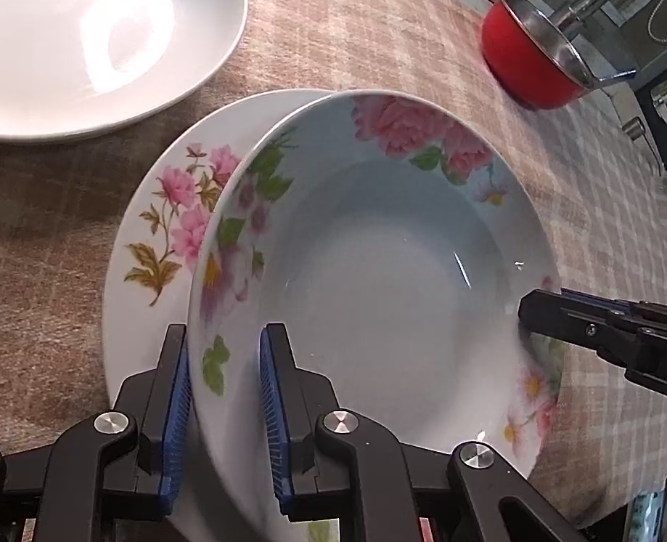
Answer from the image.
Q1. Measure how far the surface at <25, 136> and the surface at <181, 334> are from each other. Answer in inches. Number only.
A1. 3.2

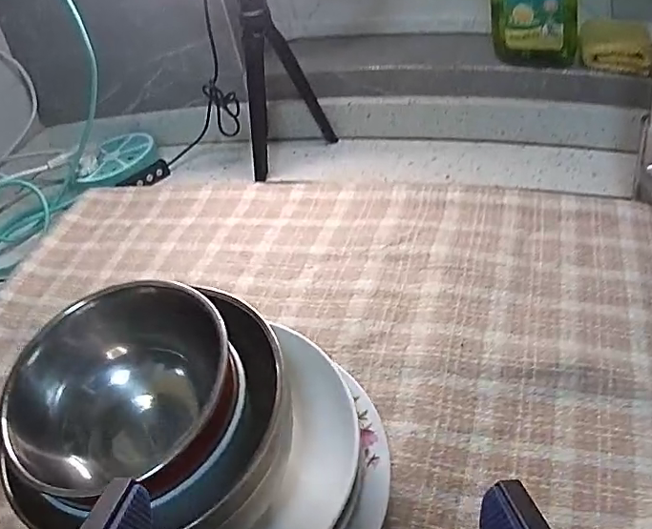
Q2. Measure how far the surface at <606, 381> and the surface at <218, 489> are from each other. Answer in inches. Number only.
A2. 9.5

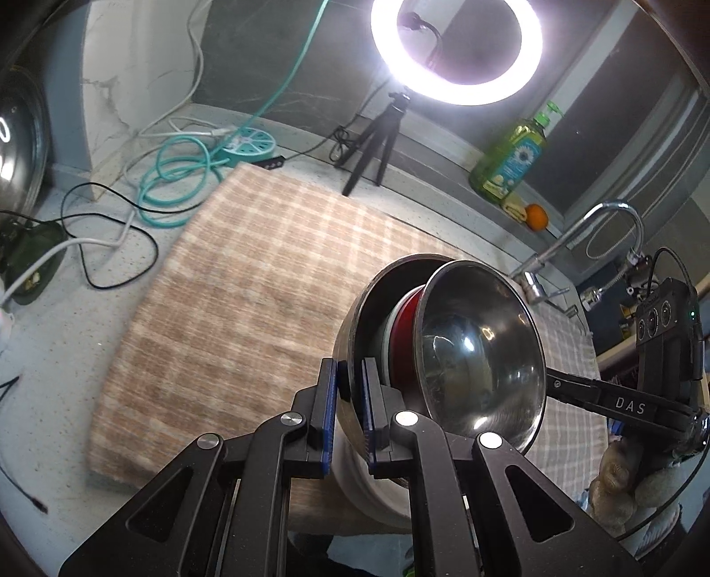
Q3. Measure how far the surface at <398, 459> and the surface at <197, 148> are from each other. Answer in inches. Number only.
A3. 21.8

